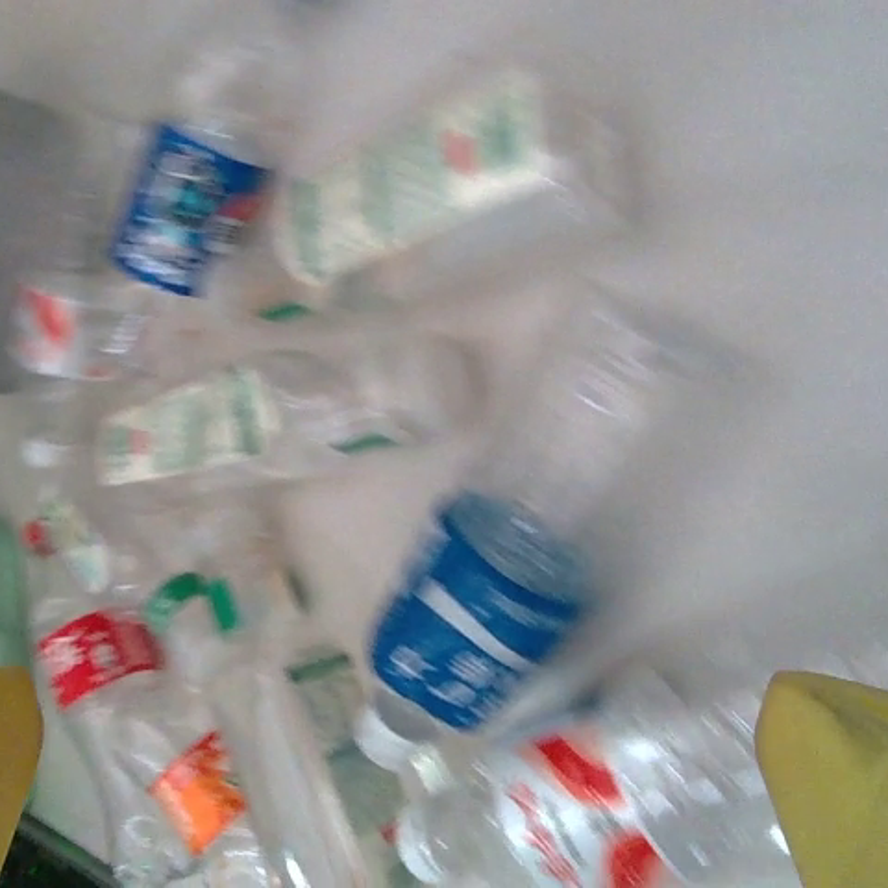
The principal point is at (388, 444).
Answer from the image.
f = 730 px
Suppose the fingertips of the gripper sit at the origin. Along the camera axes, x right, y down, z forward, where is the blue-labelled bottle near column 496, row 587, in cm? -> (3.5, 1.4, 14.8)
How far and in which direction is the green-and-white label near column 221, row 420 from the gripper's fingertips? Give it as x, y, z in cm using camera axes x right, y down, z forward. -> (-7.8, -4.4, 23.7)
